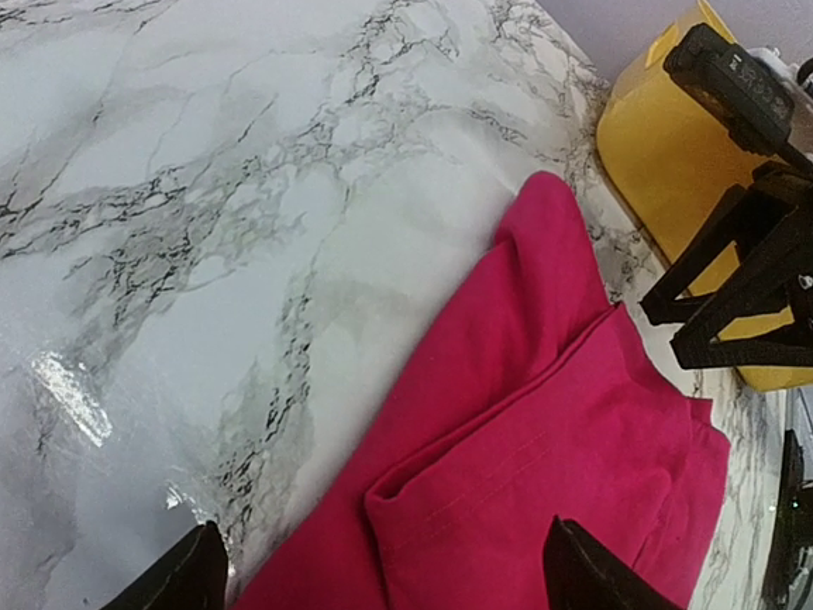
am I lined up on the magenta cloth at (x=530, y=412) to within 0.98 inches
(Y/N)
N
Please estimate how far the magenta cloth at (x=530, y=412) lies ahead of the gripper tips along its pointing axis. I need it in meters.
0.063 meters
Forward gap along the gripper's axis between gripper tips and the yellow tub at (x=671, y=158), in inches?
7.8 inches
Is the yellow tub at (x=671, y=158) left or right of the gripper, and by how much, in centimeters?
Right: 17.6 centimeters
